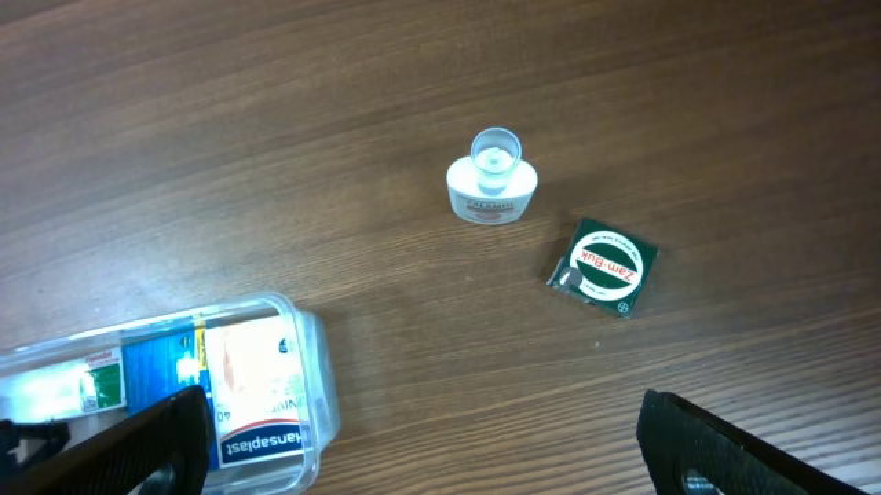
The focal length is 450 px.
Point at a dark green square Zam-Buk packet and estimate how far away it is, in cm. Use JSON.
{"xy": [603, 267], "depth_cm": 35.6}
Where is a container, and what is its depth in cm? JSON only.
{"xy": [262, 304], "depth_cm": 40.2}
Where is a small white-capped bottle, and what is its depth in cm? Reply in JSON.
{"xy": [490, 178], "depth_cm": 28.6}
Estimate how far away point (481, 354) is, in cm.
38.0
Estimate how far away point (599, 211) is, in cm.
39.4
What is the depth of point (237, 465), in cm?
33.5
